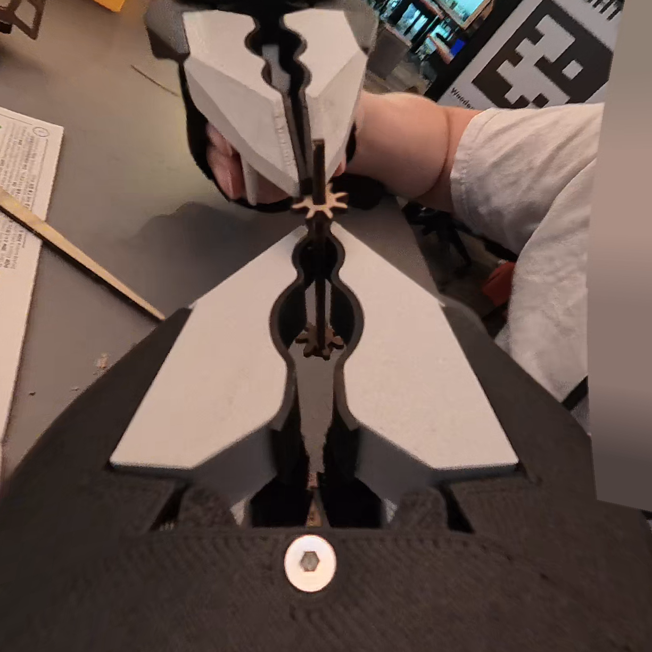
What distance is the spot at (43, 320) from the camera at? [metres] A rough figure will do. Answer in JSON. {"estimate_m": 0.15}
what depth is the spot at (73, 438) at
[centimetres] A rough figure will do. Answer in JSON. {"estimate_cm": 7}
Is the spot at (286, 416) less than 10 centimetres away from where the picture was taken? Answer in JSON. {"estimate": true}
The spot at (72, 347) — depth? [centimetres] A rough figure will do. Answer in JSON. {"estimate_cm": 15}
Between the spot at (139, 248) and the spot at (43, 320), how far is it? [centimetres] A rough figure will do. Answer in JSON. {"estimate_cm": 6}
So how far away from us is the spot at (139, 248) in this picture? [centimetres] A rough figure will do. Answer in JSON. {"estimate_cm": 19}
